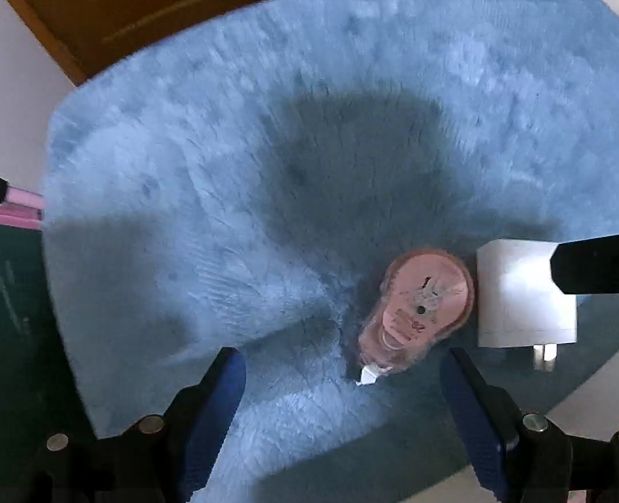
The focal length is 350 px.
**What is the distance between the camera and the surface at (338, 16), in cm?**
23.4 cm.

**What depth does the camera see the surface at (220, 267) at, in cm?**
19.1 cm.

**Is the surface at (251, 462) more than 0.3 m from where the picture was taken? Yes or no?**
No.

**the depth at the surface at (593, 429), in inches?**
5.8 in.

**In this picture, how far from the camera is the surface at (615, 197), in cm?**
18.5 cm.

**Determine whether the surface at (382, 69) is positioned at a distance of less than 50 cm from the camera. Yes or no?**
Yes.

